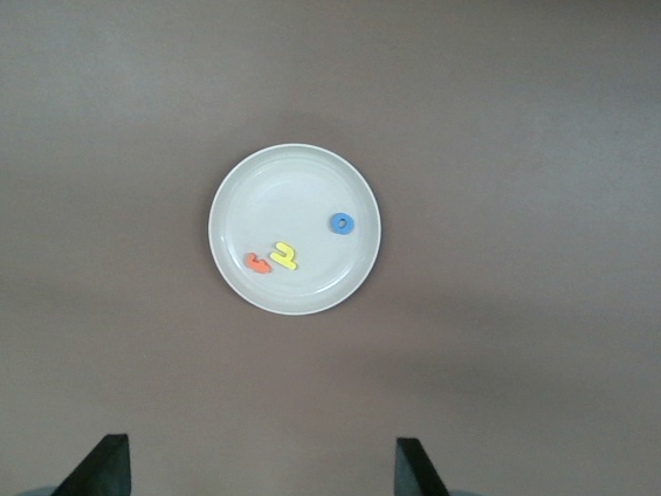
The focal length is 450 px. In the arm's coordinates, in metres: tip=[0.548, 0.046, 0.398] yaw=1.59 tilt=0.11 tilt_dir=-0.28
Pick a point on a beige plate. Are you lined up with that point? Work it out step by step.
Beige plate: at (294, 174)
Where the gripper would land: (294, 260)
Gap right in the image ~ 0.001 m
Gap up in the image ~ 0.101 m
Image right, in the arm's axes = (cos(yaw), sin(yaw)) = (cos(1.59), sin(1.59)) = (-0.019, 1.000)
Image up, in the arm's axes = (-sin(yaw), cos(yaw)) = (-1.000, -0.019)
Move = gap right * image right + gap up * image up = 0.001 * (-0.019, 1.000) + 0.101 * (-1.000, -0.019) = (-0.101, -0.001) m
New position = tip + move = (0.548, 0.046) + (-0.101, -0.001) = (0.447, 0.045) m
Length of the move = sqrt((-0.101)**2 + (-0.001)**2) = 0.101 m
Lined up (within 0.02 m)? 0.101 >= 0.02, so no
